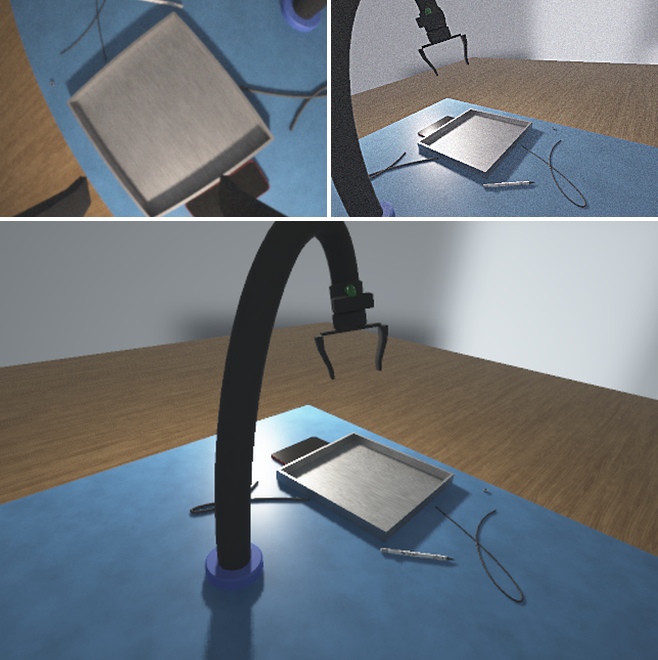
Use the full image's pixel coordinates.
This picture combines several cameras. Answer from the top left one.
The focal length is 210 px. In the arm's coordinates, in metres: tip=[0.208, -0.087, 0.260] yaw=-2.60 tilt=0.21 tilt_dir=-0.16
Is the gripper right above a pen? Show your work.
Pen: at (155, 1)
Where the gripper would land: (181, 142)
Offset right in the image ≈ -0.043 m
Offset up in the image ≈ 0.274 m
Image right, in the arm's axes = (cos(yaw), sin(yaw)) = (cos(-2.60), sin(-2.60)) = (-0.857, -0.516)
Image up, in the arm's axes = (-sin(yaw), cos(yaw)) = (0.516, -0.857)
Move = offset right × image right + offset up × image up = -0.043 × (-0.857, -0.516) + 0.274 × (0.516, -0.857) = (0.178, -0.213) m
Target = tip + move = (0.208, -0.087) + (0.178, -0.213) = (0.386, -0.300) m
Distance to move = √(0.178² + (-0.213)²) = 0.278 m
Lined up (within 0.02 m)? 0.278 ≥ 0.02, so no
